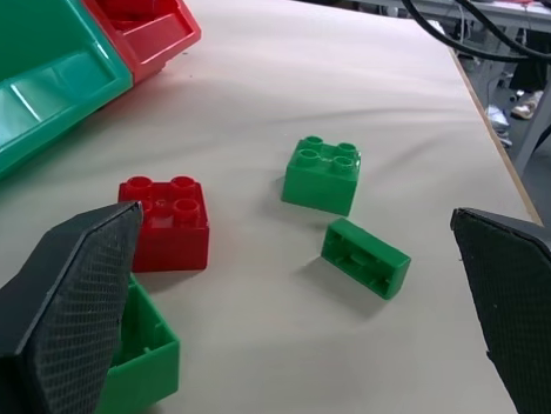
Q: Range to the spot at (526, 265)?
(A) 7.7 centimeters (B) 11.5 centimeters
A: (A) 7.7 centimeters
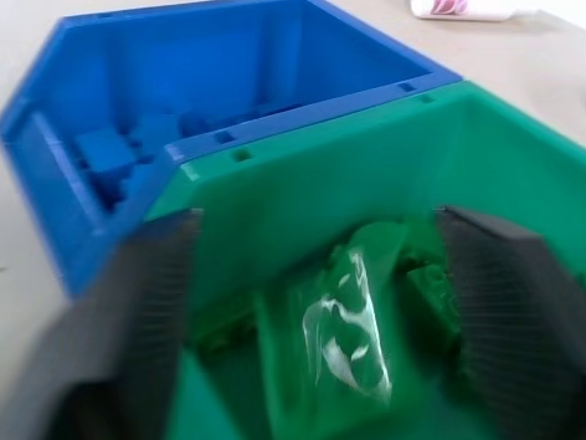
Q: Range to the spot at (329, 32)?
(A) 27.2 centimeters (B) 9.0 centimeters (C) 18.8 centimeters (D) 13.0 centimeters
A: (A) 27.2 centimeters
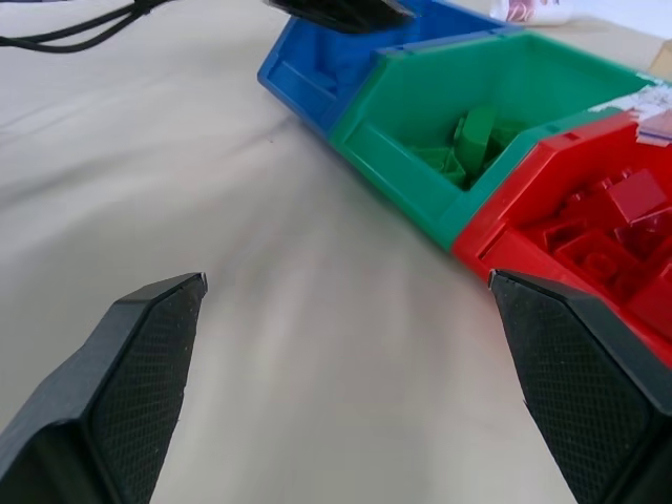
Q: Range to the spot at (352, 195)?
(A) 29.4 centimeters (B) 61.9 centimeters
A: (A) 29.4 centimeters
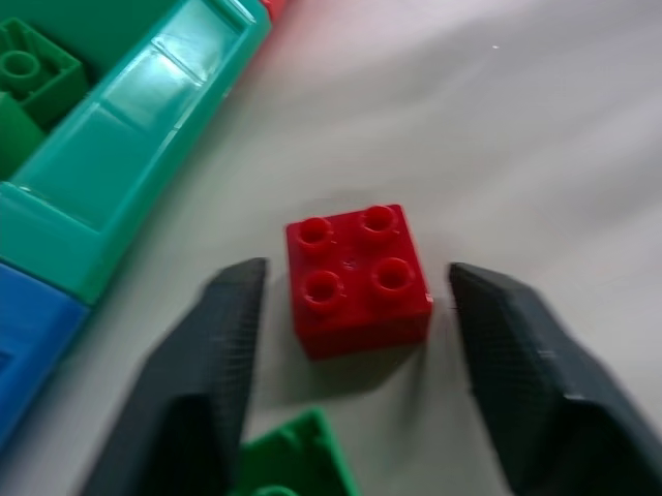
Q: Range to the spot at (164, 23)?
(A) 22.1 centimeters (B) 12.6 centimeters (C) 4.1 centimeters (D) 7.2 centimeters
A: (B) 12.6 centimeters
